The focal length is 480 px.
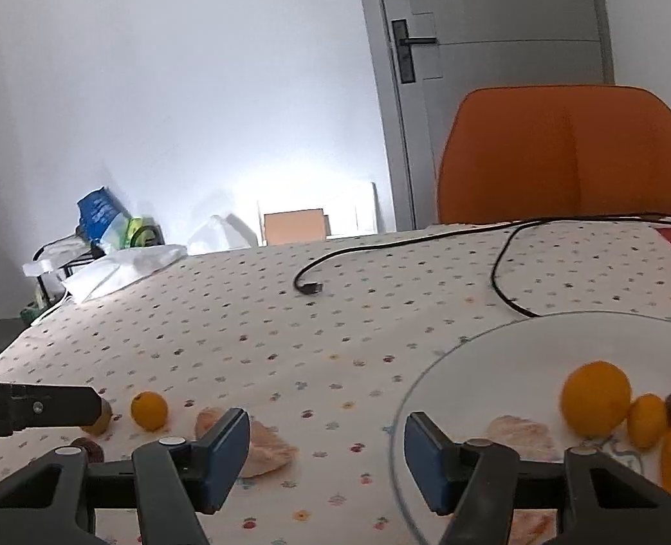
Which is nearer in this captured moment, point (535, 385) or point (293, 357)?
point (535, 385)

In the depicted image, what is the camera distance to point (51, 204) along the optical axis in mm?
2013

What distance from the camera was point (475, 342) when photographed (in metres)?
0.26

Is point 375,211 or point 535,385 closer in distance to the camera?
point 535,385

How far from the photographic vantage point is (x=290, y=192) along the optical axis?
1826 mm

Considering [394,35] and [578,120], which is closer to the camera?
[578,120]

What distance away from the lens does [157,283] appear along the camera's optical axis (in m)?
0.55

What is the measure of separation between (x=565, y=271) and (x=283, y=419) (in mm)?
284

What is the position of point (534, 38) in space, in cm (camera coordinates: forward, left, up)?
(144.2, -69.9, 83.2)

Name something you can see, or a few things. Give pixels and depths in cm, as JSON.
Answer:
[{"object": "peeled citrus segment", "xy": [522, 434], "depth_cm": 20.5}, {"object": "small kumquat-like fruit", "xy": [647, 421], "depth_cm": 18.5}, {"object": "white plate", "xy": [472, 351], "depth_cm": 25.2}]

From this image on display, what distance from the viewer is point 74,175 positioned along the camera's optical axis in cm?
193.6

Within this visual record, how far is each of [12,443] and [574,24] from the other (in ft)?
6.09

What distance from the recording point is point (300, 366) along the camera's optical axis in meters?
0.33

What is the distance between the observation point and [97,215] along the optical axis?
177.8cm

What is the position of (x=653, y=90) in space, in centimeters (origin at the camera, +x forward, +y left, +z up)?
(114.9, -96.2, 57.0)

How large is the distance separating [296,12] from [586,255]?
1.51 meters

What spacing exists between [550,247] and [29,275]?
7.045ft

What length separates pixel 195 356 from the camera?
1.210ft
